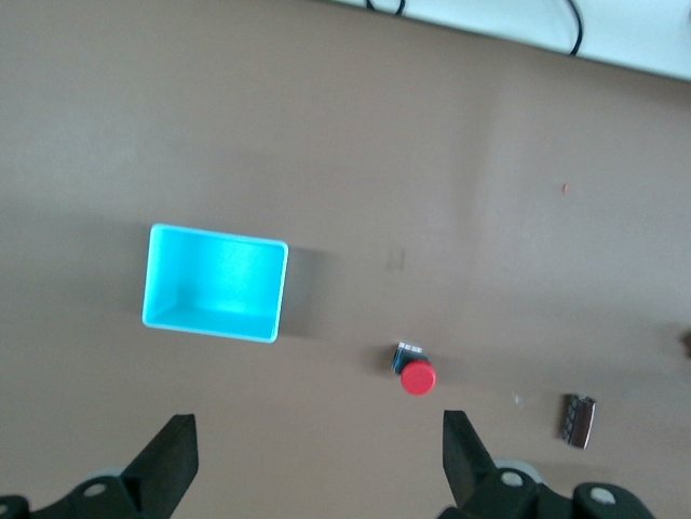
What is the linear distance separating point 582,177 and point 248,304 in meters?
0.444

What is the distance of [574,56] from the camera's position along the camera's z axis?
0.503 meters

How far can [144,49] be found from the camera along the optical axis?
0.481 m

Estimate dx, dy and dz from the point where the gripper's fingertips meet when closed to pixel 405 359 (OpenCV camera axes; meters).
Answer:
(0.077, 0.049, 0.327)

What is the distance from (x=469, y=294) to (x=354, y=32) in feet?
1.130

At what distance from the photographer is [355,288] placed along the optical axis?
20.51 inches

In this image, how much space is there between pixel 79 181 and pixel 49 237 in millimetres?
77

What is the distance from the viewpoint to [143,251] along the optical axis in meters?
0.505

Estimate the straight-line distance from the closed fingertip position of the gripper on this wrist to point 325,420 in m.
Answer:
0.397

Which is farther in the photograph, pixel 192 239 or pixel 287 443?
pixel 287 443

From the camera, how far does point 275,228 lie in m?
0.510

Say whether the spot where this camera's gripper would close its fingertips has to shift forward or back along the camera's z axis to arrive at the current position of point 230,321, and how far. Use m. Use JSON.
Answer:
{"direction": "forward", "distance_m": 0.321}

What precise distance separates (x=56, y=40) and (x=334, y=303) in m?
0.441

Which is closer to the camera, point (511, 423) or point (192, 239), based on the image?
point (192, 239)

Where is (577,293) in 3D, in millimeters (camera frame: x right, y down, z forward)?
(293, 38, 534)

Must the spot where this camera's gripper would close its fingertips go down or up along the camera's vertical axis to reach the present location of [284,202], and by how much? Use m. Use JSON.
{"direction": "up", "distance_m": 0.137}

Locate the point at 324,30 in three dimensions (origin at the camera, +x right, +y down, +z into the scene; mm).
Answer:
(-29, -273, 487)

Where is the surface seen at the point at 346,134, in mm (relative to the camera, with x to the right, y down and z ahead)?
(-3, -155, 501)

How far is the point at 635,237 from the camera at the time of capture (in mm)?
530

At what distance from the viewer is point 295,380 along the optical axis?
0.529 metres

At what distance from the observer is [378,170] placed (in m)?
0.508

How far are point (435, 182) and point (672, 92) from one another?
1.026 ft

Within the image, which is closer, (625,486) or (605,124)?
(605,124)

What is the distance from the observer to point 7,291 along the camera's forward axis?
1.642ft

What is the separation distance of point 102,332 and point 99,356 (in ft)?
0.100
